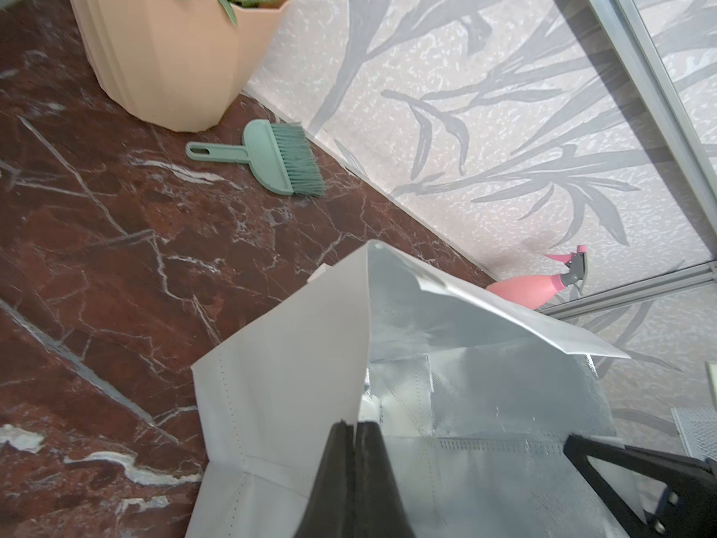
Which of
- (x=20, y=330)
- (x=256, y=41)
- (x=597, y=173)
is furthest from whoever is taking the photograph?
(x=597, y=173)

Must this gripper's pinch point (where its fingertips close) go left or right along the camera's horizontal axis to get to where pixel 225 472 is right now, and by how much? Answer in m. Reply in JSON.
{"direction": "left", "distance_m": 0.109}

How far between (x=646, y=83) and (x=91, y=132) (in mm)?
680

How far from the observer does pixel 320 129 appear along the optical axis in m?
0.55

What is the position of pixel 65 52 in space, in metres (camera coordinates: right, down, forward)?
(-0.330, -0.228, 0.333)

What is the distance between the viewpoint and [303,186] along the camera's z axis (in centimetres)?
46.8

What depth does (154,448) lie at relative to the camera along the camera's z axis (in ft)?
0.87

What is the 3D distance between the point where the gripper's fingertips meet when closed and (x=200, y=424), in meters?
0.26

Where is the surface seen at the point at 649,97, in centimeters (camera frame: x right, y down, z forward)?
(39.3, -21.8, 40.9)

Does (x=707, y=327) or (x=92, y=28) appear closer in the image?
(x=92, y=28)

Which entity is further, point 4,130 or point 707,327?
point 707,327

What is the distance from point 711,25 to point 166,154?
683 mm

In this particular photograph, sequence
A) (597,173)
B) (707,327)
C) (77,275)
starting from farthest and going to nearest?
(707,327)
(597,173)
(77,275)

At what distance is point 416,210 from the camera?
67.6cm

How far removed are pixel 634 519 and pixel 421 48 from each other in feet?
1.72

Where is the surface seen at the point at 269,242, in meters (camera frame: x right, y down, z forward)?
(-0.121, -0.034, 0.409)

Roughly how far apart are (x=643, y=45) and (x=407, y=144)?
32.2 cm

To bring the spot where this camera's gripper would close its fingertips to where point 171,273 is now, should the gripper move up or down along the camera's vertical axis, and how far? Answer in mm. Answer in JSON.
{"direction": "up", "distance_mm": 45}

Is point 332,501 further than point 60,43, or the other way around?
point 60,43

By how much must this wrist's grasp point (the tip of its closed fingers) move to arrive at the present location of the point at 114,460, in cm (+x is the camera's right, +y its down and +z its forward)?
(-20.2, 9.8, 15.2)

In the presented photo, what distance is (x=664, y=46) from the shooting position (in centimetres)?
39.4

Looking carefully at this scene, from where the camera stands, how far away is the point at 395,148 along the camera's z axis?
0.57 m

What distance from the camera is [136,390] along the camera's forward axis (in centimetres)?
27.2

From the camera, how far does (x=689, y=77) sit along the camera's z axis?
16.36 inches

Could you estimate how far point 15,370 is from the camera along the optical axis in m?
0.23

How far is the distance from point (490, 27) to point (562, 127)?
20.1 centimetres

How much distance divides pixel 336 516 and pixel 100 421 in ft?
0.96
